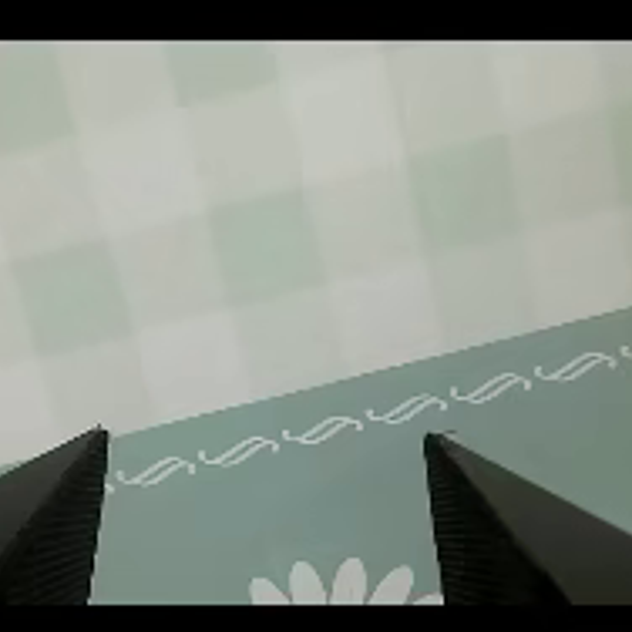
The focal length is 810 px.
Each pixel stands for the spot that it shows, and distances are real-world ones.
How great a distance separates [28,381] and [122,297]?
5.0cm

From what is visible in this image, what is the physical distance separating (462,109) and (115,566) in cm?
22.4

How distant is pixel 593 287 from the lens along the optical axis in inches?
12.57

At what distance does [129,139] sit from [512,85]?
144 mm

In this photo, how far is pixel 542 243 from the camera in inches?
12.41

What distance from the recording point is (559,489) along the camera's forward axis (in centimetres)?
32.9

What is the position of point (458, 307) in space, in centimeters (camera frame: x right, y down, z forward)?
(5.5, -0.3, 31.6)

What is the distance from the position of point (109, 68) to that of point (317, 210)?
0.092 metres

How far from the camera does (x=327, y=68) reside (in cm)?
30.0

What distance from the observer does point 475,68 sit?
11.97 inches

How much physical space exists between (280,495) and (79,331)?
10.3 centimetres

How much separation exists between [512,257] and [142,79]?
154 mm

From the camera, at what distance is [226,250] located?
30.7cm

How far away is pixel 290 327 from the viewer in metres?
0.312

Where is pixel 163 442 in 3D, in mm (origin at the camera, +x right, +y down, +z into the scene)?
(-60, 50, 315)

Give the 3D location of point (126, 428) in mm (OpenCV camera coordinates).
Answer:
(-74, 44, 313)

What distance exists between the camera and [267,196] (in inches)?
12.01

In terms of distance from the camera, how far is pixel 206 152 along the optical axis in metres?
0.302
